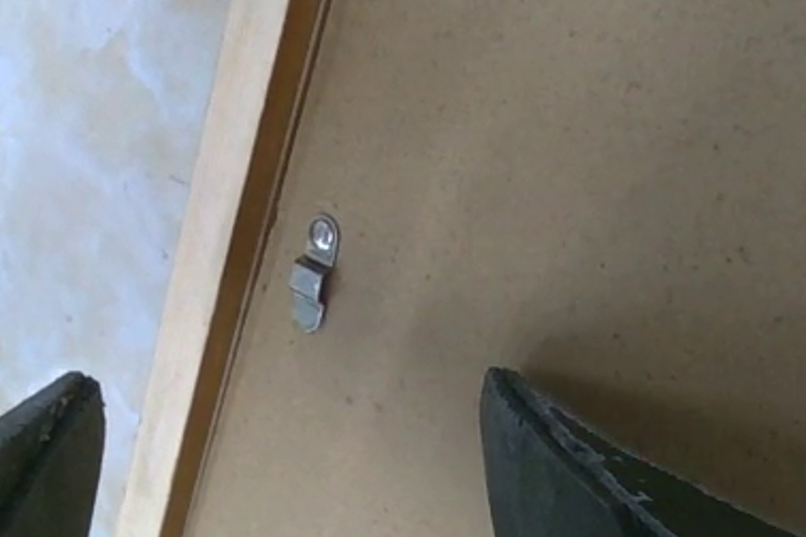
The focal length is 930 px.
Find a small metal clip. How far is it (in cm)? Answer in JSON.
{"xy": [312, 267], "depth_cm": 17.5}
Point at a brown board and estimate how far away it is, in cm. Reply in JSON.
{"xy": [758, 145], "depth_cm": 11.9}
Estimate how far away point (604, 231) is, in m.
0.135
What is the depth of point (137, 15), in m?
0.217
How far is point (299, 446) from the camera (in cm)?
18.7
